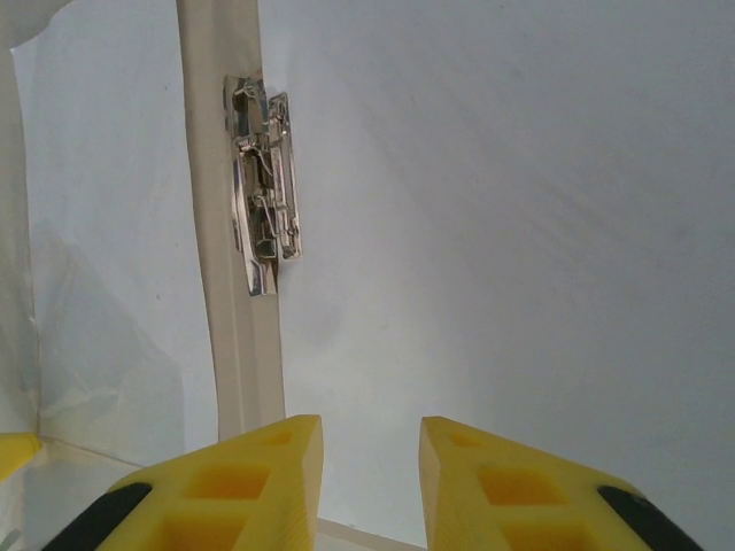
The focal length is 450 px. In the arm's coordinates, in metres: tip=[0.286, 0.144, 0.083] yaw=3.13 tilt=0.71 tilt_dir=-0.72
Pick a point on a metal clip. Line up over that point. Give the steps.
Metal clip: pixel (264, 184)
Where the gripper would land: (481, 372)
Offset right in the image ≈ -0.100 m
Offset up in the image ≈ 0.071 m
Image right, in the arm's axes = (cos(yaw), sin(yaw)) = (cos(3.13), sin(3.13)) = (-1.000, 0.012)
Image up, in the arm's axes = (-sin(yaw), cos(yaw)) = (-0.012, -1.000)
Move = offset right × image right + offset up × image up = -0.100 × (-1.000, 0.012) + 0.071 × (-0.012, -1.000) = (0.099, -0.072) m
New position = tip + move = (0.286, 0.144) + (0.099, -0.072) = (0.385, 0.072) m
Length of the move = √(0.099² + (-0.072)²) = 0.122 m
Already lined up (within 0.02 m)? 0.122 ≥ 0.02, so no
